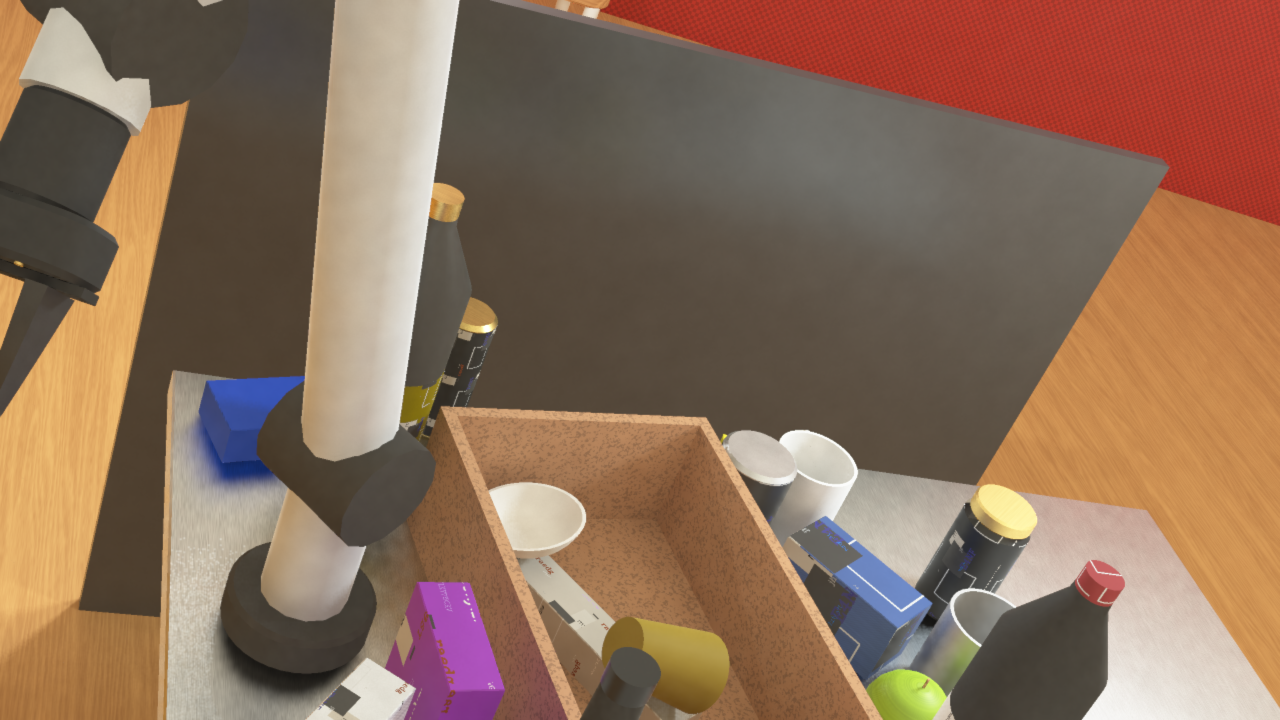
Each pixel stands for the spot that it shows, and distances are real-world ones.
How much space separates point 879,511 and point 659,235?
0.412 metres

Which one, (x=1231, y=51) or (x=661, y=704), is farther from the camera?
(x=1231, y=51)

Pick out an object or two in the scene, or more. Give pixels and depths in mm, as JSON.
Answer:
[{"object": "jar", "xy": [978, 546], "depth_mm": 1469}, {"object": "bowl", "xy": [538, 517], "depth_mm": 1363}]

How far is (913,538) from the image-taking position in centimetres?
162.4

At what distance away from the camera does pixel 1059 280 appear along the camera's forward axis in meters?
1.982

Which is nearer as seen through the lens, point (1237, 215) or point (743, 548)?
point (743, 548)

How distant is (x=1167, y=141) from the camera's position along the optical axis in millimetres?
4528

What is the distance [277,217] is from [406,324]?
0.706 meters

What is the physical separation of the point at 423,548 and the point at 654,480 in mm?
236

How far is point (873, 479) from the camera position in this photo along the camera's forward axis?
168.7 centimetres

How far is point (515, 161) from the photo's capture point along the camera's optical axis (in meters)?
1.711

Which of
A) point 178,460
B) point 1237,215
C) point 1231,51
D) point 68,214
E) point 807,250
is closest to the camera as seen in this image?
point 68,214

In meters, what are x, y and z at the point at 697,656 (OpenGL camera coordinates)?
(0.044, -0.226, -1.205)

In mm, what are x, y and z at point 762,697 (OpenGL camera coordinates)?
(102, -282, -1323)

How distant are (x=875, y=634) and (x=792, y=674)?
0.141m

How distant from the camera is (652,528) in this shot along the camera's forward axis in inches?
58.38

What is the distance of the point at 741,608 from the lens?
4.455 feet

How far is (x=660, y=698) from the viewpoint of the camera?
121.3cm
